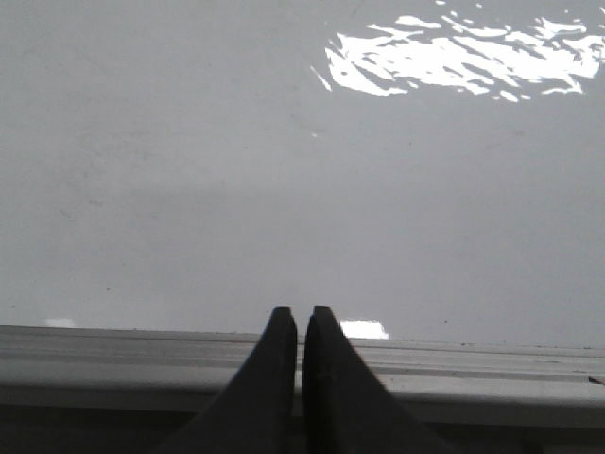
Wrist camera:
Query: Using depth, how far is the rail @ (x=114, y=363) from pixel (x=591, y=227)? Report lengths in cm. No need to be exact.
Result: about 18 centimeters
Query: i need the depth for pixel (x=355, y=316)
Report lengths in cm. No need to be exact.
Result: about 17 centimeters
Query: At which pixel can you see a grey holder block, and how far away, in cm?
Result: not in frame
